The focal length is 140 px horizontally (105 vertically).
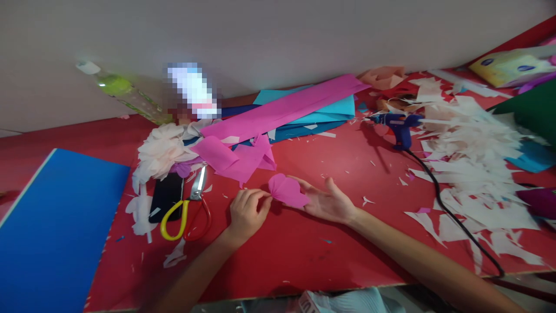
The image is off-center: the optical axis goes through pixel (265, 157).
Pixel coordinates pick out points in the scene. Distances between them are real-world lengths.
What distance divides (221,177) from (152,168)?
0.517 ft

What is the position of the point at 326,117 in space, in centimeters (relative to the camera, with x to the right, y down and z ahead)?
(17.2, -15.1, 38.4)

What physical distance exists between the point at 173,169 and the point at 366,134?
53.4 cm

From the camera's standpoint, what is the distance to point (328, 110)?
0.377m

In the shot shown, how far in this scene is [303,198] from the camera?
0.233m

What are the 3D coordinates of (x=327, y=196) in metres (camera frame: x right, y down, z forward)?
(0.114, 0.091, 0.247)

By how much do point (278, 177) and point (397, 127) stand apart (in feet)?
1.035

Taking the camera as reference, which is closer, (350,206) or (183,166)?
(350,206)

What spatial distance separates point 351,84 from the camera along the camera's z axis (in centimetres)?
38.8

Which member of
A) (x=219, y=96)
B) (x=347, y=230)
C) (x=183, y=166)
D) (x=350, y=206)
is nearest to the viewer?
(x=350, y=206)

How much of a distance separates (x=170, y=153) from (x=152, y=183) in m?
0.117

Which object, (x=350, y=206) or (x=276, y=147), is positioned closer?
(x=350, y=206)

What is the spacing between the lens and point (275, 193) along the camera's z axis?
26.8 centimetres

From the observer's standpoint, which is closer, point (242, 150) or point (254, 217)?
point (254, 217)

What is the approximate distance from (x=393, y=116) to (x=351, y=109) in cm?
9.9

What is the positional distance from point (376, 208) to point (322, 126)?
0.287m

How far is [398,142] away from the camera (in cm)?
32.4

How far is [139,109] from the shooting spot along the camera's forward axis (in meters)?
0.368

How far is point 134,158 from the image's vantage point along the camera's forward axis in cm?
42.2

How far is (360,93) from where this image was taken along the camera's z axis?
0.428 metres

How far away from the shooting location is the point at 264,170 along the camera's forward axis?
344mm

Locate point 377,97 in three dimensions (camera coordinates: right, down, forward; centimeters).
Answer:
(34.6, -24.7, 41.9)

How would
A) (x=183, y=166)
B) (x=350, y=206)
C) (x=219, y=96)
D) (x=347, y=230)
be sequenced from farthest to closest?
(x=219, y=96) > (x=183, y=166) > (x=347, y=230) > (x=350, y=206)
